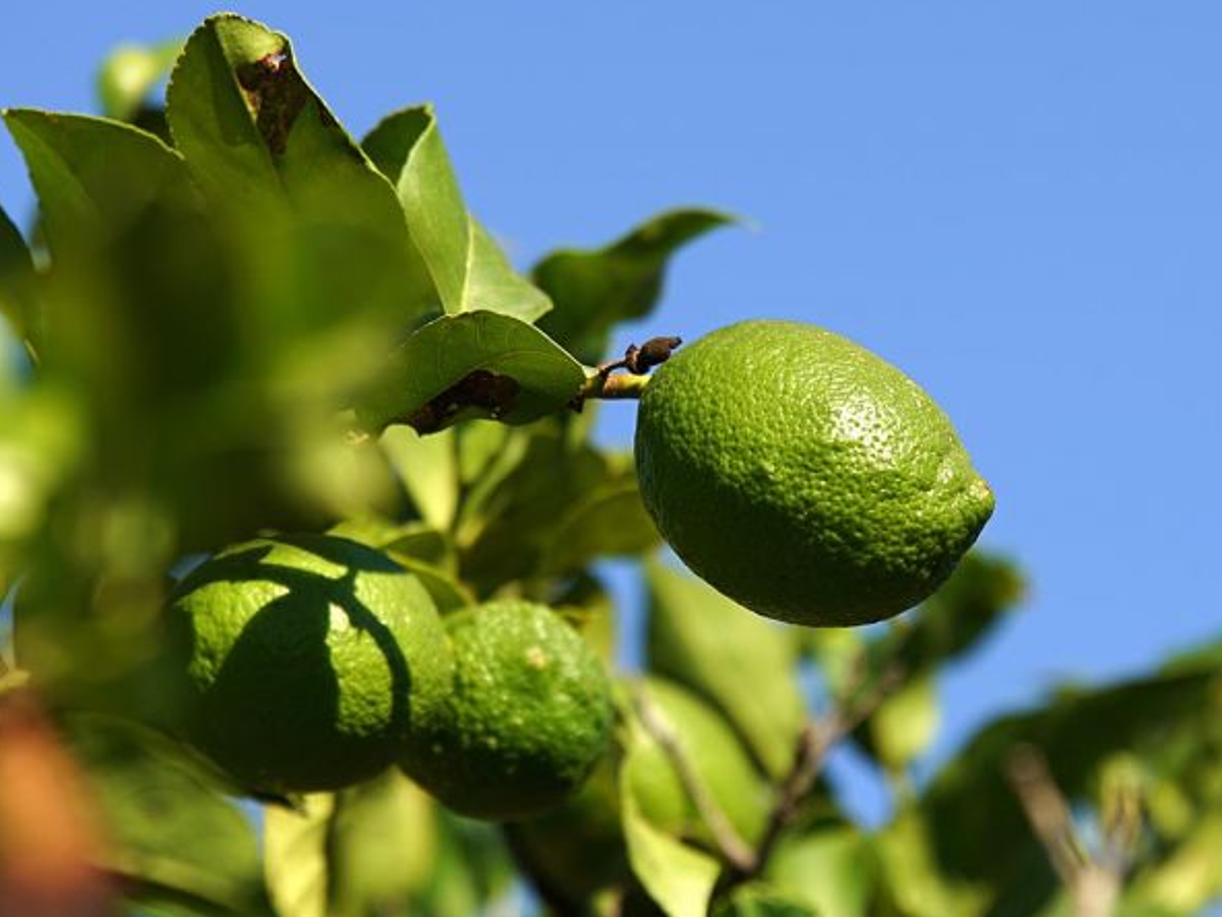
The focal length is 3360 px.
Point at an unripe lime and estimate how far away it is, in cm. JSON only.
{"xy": [804, 473], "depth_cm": 60.5}
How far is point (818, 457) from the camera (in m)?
0.607
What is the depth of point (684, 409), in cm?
61.9
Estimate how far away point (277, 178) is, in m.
0.599
